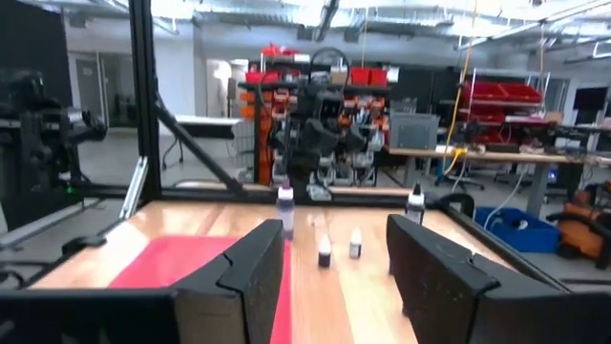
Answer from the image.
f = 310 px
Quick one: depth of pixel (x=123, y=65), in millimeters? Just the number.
3958
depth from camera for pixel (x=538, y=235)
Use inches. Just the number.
84.6
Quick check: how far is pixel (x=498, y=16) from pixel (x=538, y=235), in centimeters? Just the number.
295.1
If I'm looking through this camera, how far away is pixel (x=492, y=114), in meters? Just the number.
3.265
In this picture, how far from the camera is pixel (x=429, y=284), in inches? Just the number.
3.0
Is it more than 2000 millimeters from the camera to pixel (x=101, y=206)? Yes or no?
Yes.
